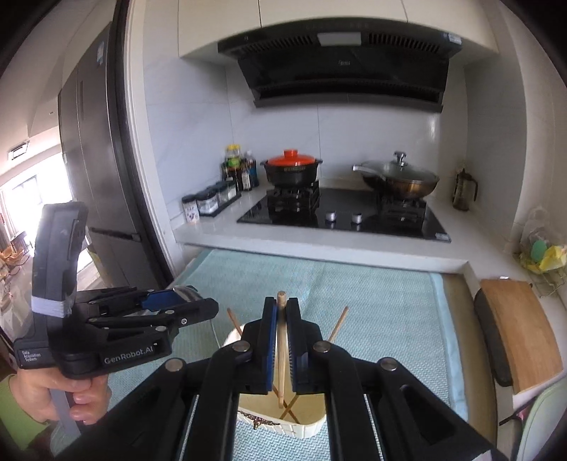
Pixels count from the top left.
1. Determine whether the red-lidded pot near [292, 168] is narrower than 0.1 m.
No
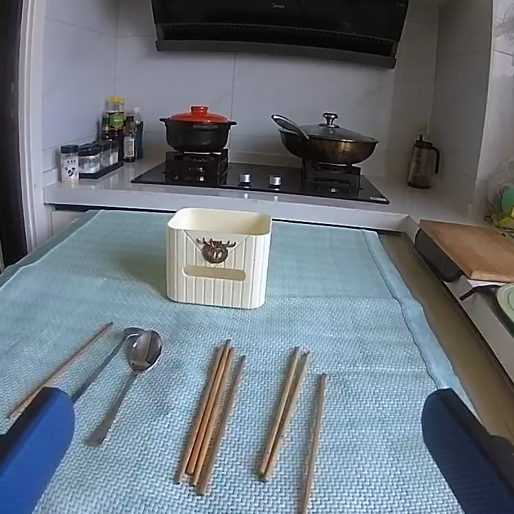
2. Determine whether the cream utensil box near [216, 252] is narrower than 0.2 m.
Yes
